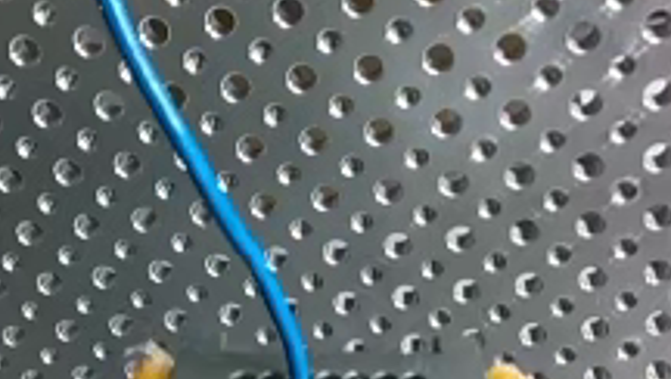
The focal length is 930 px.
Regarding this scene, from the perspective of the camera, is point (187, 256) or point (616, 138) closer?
point (616, 138)

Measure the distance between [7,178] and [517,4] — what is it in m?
0.168

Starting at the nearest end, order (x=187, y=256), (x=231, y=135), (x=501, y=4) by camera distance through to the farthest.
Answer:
(x=501, y=4), (x=231, y=135), (x=187, y=256)

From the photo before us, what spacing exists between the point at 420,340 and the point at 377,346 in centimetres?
1.5

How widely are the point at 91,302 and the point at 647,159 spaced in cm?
18.9

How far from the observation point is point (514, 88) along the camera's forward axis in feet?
0.900

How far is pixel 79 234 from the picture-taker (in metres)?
0.308

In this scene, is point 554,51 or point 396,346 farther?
point 396,346

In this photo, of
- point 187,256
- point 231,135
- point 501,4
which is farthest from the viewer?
point 187,256

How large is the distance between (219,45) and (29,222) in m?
0.091

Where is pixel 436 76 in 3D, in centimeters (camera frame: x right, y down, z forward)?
(2.9, -3.3, 27.4)

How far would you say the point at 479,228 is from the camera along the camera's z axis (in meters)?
0.296

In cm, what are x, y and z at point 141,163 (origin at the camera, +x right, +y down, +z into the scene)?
(-6.1, -0.8, 29.4)

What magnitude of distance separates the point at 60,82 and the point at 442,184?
12.1cm

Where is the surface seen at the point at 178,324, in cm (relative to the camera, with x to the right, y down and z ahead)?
(-5.5, 4.7, 32.4)

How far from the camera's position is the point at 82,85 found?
284 millimetres

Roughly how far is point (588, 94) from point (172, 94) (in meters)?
0.125

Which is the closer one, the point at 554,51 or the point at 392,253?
the point at 554,51

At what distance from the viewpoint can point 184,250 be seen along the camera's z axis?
30.8 centimetres

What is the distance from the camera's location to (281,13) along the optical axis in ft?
0.893

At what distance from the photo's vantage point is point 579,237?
0.295 m

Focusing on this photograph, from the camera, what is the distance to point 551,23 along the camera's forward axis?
266 millimetres

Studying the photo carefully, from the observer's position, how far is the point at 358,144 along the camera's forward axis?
28.6 centimetres
